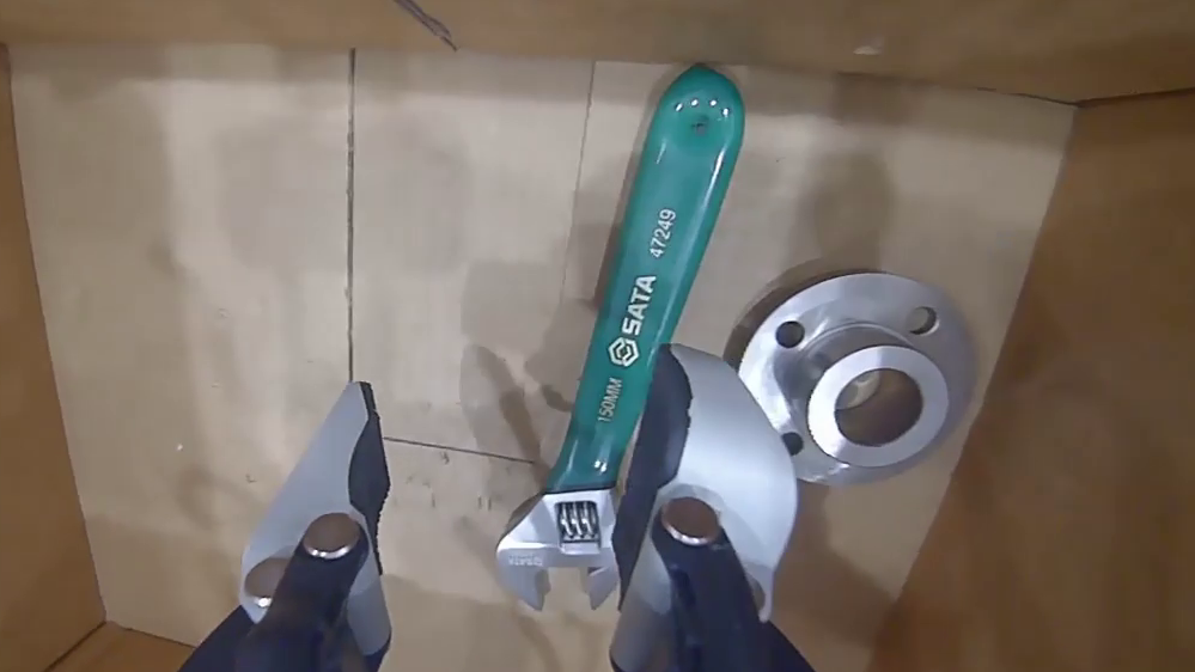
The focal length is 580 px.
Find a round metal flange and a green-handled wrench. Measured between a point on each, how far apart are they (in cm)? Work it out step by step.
Round metal flange: pixel (858, 367), depth ≈ 12.2 cm
Green-handled wrench: pixel (694, 140), depth ≈ 12.4 cm
Gap across the image ≈ 6.1 cm
Depth gap = 12.4 - 12.2 = 0.2 cm
Total distance = sqrt(gap across the image^2 + depth gap^2) = sqrt(6.1^2 + 0.2^2) = 6.1 cm
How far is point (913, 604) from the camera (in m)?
0.156
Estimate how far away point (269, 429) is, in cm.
18.9
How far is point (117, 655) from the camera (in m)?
0.223
